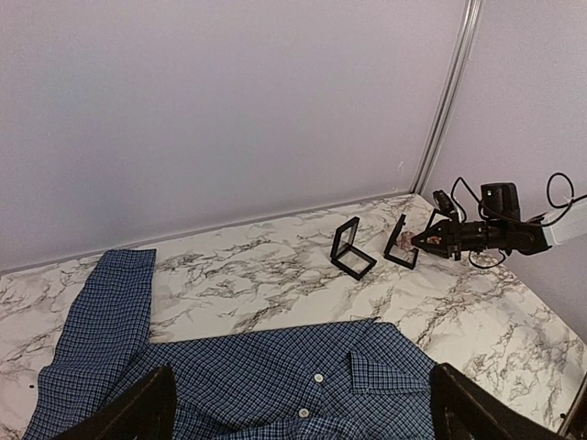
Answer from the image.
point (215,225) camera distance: 65.5 centimetres
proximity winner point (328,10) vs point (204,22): Point (204,22)
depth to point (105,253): 51.0 centimetres
